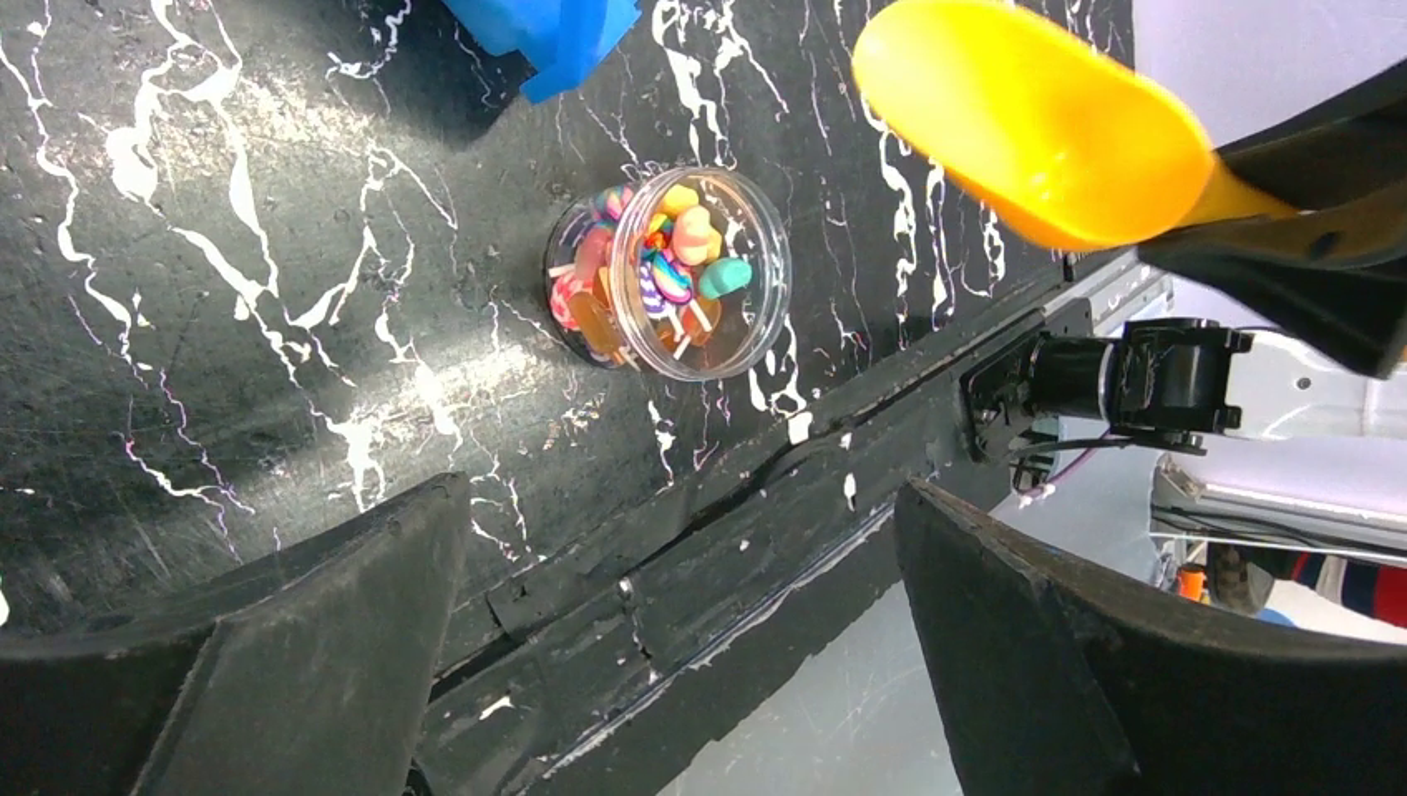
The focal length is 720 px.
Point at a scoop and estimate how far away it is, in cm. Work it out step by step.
Location: (1057, 133)
Edges: (1000, 216), (1124, 67)
Size in the image = √((1124 − 1000)² + (216 − 67)²) = 194 px
Physical size ≈ 6.4 cm
Depth = focal length × physical size ÷ size in the image = 720 × 6.4 ÷ 194 = 23.8 cm
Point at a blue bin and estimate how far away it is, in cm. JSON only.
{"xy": [564, 33], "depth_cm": 22.4}
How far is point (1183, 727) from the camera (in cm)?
6.2
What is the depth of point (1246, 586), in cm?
142.5
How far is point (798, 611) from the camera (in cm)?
42.1
